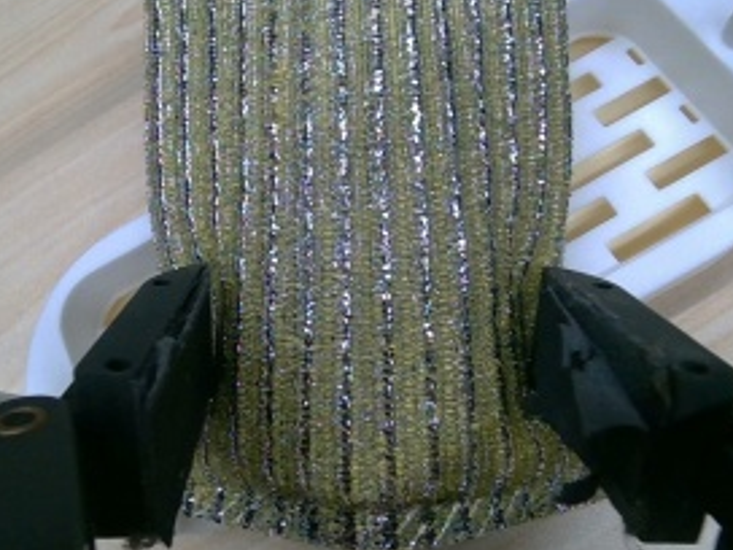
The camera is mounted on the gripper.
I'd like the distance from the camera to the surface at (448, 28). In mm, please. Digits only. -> 99
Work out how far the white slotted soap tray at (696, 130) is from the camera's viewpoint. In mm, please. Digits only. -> 129
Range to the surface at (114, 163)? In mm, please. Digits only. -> 158
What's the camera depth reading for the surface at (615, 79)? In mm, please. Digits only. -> 135
